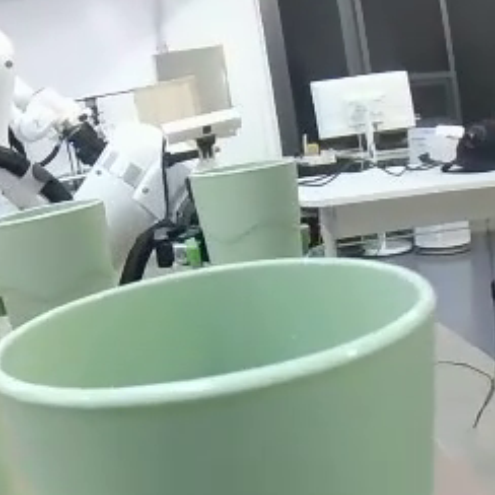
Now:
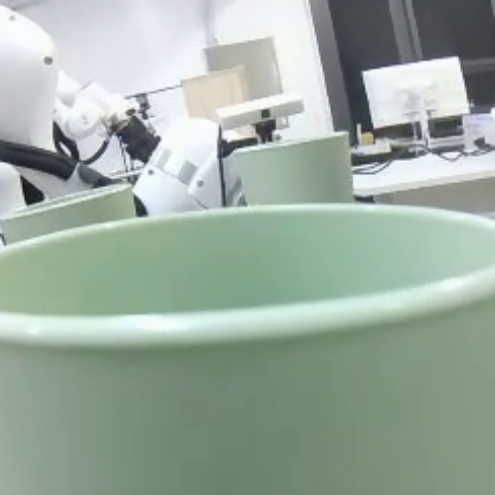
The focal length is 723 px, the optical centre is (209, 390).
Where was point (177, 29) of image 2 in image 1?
[129, 33]
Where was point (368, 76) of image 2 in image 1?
[316, 87]
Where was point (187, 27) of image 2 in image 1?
[139, 32]
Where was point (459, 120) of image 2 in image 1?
[405, 133]
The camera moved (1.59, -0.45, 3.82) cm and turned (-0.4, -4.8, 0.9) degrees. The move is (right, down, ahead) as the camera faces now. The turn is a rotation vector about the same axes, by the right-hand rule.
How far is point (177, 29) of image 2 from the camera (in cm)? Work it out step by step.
Match in image 1: (129, 33)
Lens distortion: too large to triangulate
Depth ≈ 550.1 cm
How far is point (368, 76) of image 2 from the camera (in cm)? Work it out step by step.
Match in image 1: (316, 87)
Lens distortion: too large to triangulate
Depth ≈ 466.0 cm
